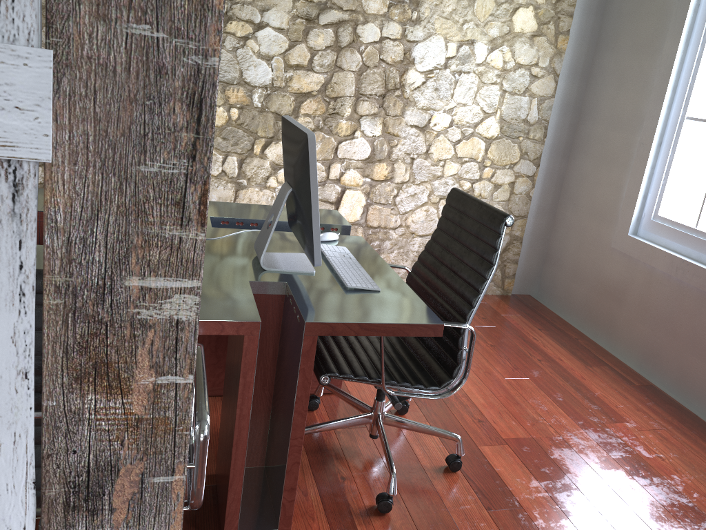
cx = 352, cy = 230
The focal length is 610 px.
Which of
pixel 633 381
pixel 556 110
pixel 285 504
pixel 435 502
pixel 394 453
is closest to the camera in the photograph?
pixel 285 504

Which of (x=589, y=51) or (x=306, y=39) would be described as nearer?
(x=306, y=39)

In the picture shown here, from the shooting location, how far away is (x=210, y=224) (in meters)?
2.44

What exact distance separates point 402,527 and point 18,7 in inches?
74.6

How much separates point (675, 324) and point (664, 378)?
31 cm

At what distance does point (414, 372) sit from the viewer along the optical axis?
214 centimetres

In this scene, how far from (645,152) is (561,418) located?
1.68 meters

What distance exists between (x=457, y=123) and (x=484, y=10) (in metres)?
0.70

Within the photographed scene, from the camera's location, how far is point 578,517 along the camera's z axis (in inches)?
85.5

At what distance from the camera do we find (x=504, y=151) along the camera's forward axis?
4044mm

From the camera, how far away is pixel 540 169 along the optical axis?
165 inches

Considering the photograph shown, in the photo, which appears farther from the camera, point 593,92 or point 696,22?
point 593,92

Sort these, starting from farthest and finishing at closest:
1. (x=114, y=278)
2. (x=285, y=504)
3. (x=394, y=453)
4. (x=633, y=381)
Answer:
1. (x=633, y=381)
2. (x=394, y=453)
3. (x=285, y=504)
4. (x=114, y=278)

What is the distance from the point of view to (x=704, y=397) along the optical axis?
3.08 m

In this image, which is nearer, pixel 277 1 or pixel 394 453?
pixel 394 453

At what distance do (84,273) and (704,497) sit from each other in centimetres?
258

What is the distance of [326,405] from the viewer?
2.65 meters

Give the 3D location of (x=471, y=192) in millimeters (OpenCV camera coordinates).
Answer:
(788, -257, 4068)

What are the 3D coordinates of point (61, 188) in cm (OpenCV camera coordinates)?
(-32, -5, 68)

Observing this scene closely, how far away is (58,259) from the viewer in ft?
2.29

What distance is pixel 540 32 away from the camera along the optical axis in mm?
3873

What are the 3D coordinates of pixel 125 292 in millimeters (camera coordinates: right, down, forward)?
(-272, 74, 731)

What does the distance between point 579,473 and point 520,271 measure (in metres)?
2.09
